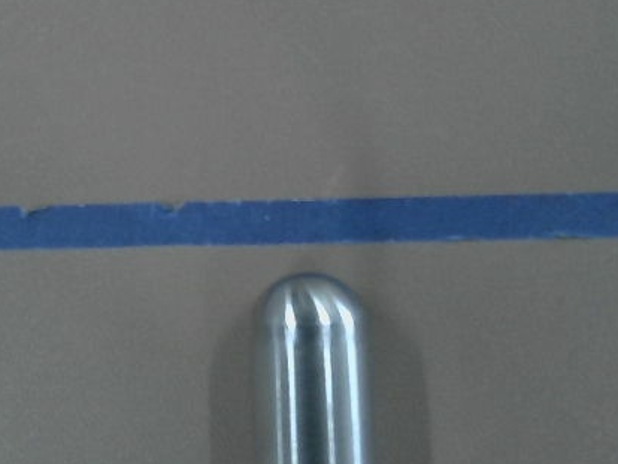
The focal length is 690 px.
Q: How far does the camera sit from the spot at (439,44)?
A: The spot at (439,44) sits about 15.3 cm away.
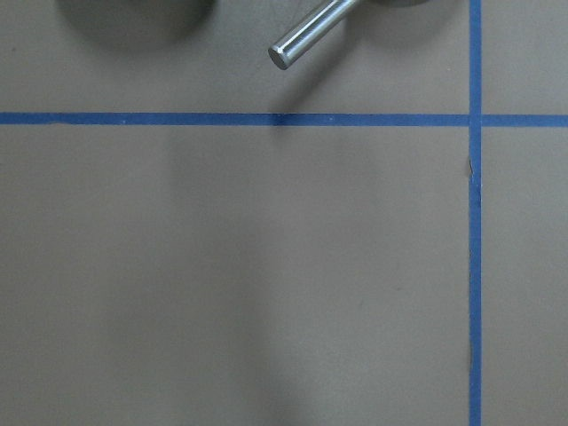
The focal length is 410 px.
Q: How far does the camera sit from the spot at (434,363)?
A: The spot at (434,363) sits about 33.4 cm away.
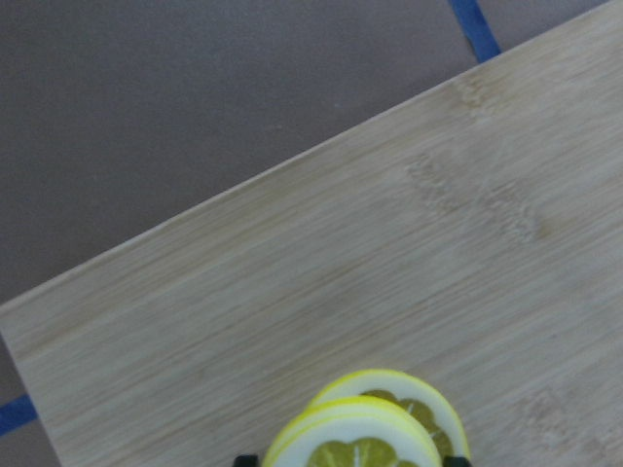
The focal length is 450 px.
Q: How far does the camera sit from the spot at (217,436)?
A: The spot at (217,436) sits about 16.0 cm away.
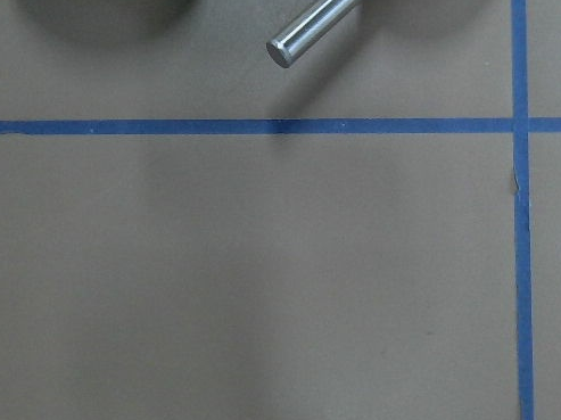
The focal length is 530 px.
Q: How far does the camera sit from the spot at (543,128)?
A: The spot at (543,128) sits about 35.2 cm away.
